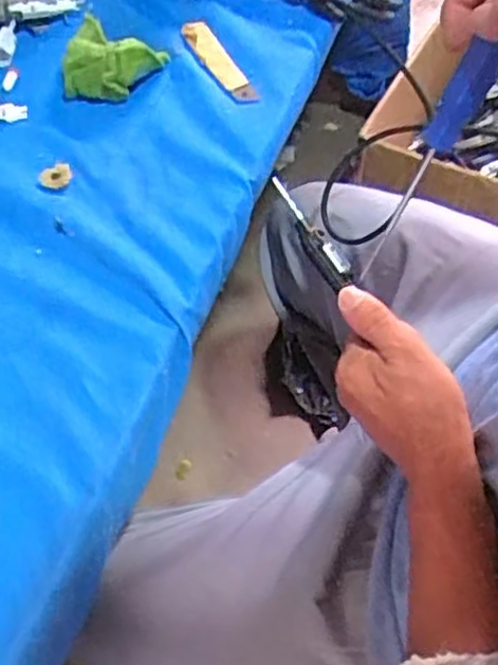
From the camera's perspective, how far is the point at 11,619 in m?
0.439

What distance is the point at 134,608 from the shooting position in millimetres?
538

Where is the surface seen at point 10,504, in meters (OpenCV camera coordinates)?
(-0.151, 0.109, 0.476)

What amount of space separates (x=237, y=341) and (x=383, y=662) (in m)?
0.777

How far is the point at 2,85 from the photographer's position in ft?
2.152

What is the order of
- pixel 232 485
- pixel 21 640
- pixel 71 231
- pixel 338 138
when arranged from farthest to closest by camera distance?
1. pixel 338 138
2. pixel 232 485
3. pixel 71 231
4. pixel 21 640

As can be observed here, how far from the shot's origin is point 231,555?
547 mm

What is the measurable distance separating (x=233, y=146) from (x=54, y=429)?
10.11 inches

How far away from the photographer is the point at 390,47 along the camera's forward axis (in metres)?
1.252

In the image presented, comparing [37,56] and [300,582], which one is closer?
[300,582]

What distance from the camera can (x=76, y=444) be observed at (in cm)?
48.9

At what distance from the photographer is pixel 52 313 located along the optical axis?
540 mm

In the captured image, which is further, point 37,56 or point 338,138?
point 338,138

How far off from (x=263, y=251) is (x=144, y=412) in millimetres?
312

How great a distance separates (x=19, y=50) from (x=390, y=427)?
47.0 cm

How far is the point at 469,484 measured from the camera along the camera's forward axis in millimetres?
414

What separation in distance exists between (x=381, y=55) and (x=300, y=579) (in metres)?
0.995

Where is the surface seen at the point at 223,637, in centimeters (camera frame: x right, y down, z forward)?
(-1.7, 20.5, 50.6)

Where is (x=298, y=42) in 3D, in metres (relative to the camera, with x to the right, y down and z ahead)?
(0.042, -0.242, 0.631)

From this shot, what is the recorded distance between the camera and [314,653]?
48.6cm

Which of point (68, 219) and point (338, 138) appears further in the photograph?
point (338, 138)

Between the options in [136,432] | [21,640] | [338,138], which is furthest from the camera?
[338,138]

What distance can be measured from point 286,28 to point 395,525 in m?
0.417
